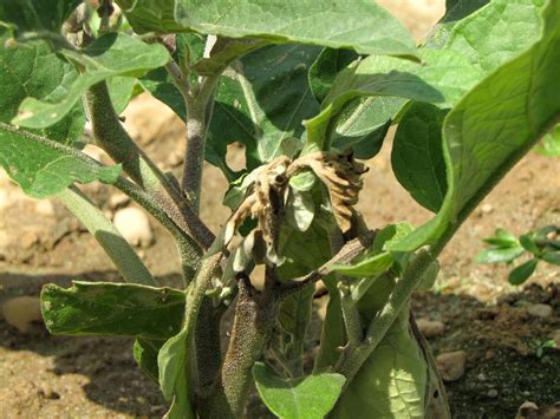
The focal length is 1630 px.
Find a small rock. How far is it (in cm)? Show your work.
Pixel: (134, 227)
Endpoints: (119, 209), (149, 244)
Size in the image = √((149 − 119)² + (244 − 209)²) = 46 px
Physical size ≈ 4.1 cm
Distance from the camera = focal length × physical size ÷ size in the image = 1630 × 4.1 ÷ 46 = 145.3 cm
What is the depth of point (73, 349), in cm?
126.0
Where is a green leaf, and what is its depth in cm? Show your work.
Pixel: (96, 71)
Endpoints: (14, 123), (158, 44)
Size in the image = √((158 − 14)² + (123 − 44)²) = 164 px
Physical size ≈ 8.1 cm
Distance from the camera = focal length × physical size ÷ size in the image = 1630 × 8.1 ÷ 164 = 80.5 cm
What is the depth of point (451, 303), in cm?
130.3
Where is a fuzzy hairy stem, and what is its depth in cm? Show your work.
Pixel: (384, 318)
Endpoints: (345, 386), (428, 253)
Size in the image = √((428 − 345)² + (386 − 253)²) = 157 px
Physical size ≈ 8.9 cm
Distance from the camera = focal length × physical size ÷ size in the image = 1630 × 8.9 ÷ 157 = 92.4 cm
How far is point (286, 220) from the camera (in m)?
0.894
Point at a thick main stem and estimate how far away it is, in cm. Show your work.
Pixel: (106, 236)
Endpoints: (65, 189), (152, 286)
Size in the image = √((152 − 65)² + (286 − 189)²) = 130 px
Physical size ≈ 8.0 cm
Distance from the camera = focal length × physical size ÷ size in the image = 1630 × 8.0 ÷ 130 = 100.3 cm
